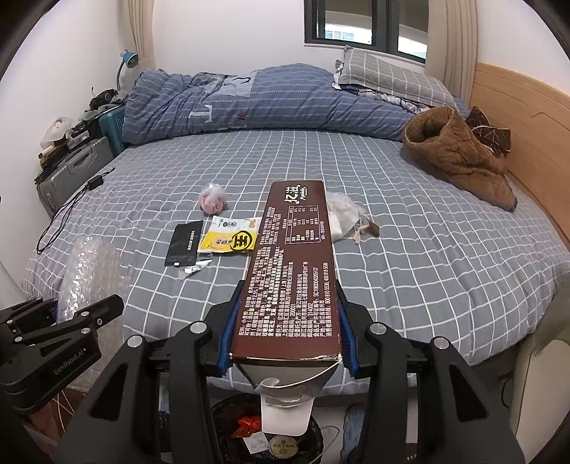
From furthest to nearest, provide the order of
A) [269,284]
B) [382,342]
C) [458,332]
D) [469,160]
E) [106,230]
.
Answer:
[469,160]
[106,230]
[458,332]
[269,284]
[382,342]

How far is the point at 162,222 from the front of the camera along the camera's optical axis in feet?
1.405

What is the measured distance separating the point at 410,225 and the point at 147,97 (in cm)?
117.3

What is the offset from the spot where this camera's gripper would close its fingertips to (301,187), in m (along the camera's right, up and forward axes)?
(0.008, 0.071, 0.038)

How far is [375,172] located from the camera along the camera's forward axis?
24.16 inches

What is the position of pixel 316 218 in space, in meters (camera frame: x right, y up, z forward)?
(0.016, 0.009, 0.137)

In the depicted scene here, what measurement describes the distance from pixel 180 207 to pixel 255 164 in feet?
0.913

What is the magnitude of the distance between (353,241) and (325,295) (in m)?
0.315

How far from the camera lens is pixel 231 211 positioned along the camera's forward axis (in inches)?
17.95

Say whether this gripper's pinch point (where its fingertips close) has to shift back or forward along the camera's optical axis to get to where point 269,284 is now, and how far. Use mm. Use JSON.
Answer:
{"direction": "back", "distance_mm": 29}

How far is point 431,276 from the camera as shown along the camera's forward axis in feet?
1.060

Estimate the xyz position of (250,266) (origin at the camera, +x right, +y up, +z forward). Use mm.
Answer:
(-20, -17, 110)

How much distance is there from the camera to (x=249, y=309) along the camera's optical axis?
0.089m

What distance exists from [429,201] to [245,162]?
1.815 ft

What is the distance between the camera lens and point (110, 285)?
143 millimetres

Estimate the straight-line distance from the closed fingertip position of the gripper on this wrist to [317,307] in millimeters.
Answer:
44

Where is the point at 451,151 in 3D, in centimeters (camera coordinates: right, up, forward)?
(50.8, 25.7, 52.1)

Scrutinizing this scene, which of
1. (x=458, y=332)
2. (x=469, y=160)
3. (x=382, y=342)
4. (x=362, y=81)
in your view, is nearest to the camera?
(x=382, y=342)

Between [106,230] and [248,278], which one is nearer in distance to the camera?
[248,278]

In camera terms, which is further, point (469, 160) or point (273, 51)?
point (273, 51)

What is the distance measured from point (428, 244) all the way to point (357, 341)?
40.4 cm

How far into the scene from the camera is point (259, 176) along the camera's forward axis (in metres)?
0.586

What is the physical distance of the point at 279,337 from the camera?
0.076 meters

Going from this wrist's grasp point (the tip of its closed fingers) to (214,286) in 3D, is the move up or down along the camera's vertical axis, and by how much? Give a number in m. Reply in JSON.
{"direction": "down", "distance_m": 0.046}

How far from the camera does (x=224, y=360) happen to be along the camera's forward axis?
0.064 m

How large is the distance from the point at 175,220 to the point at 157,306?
8.41 inches

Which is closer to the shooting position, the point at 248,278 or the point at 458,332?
the point at 248,278
